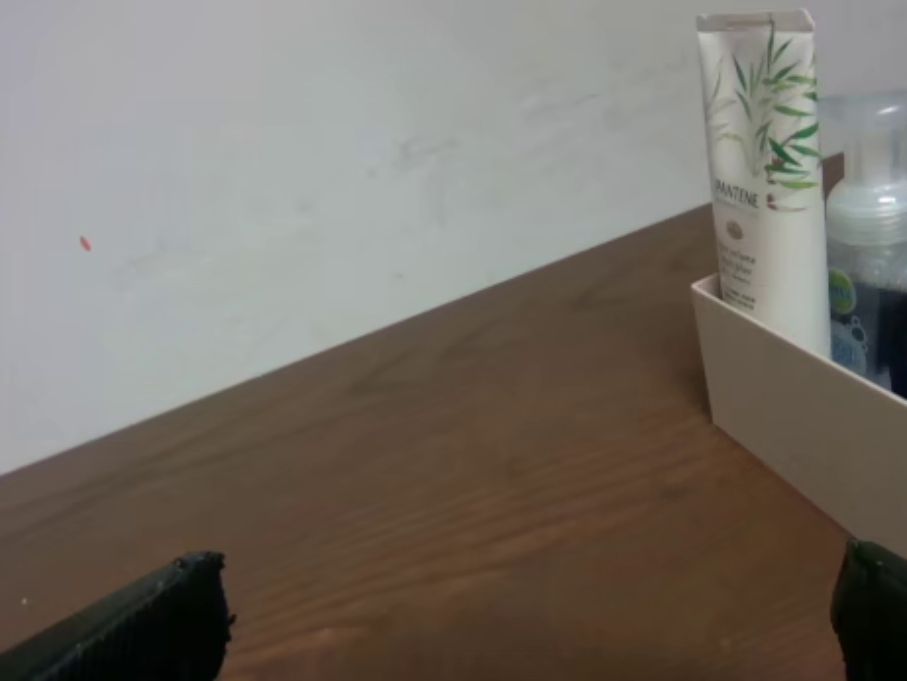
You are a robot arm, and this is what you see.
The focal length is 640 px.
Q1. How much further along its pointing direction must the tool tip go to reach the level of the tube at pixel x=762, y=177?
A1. ~0.189 m

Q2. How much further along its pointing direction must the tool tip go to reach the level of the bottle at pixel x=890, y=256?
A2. ~0.191 m

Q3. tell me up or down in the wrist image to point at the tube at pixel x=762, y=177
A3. Up

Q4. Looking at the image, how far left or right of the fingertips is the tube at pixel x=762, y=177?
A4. 0.099 m to the right

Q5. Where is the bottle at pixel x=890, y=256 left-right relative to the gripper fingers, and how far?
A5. 0.160 m to the right

